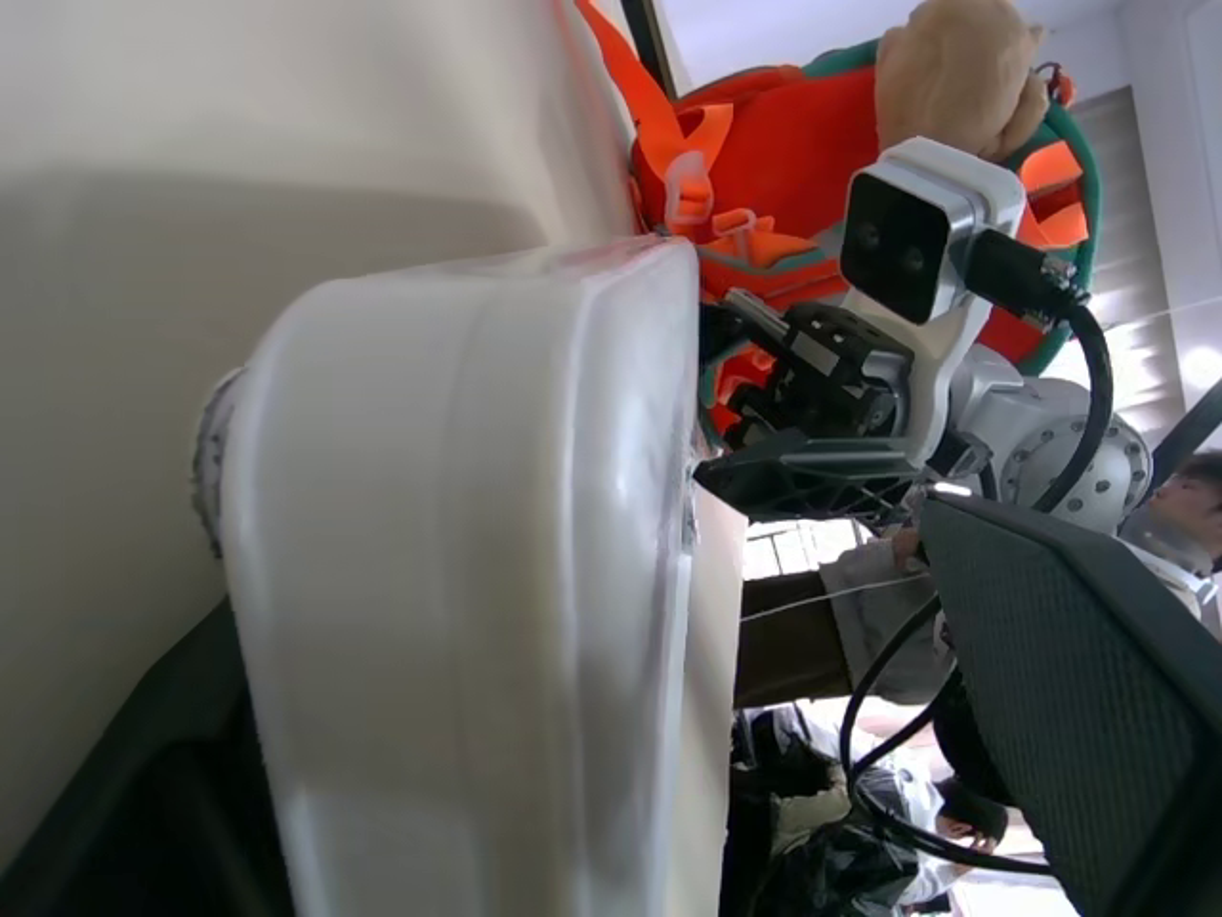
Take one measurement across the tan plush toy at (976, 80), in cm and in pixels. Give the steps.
Actual size ≈ 7.9 cm
Edges: (877, 80), (1043, 80)
Size in the image = 1043 - 877 = 166 px
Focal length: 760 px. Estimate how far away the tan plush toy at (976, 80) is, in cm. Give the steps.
Depth = focal length · actual size / size in the image = 760 · 7.9 / 166 = 36.2 cm
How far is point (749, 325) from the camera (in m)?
0.28
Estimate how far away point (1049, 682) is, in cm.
7.2
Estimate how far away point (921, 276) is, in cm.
23.0
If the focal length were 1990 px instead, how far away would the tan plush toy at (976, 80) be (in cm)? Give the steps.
Depth = focal length · actual size / size in the image = 1990 · 7.9 / 166 = 94.7 cm
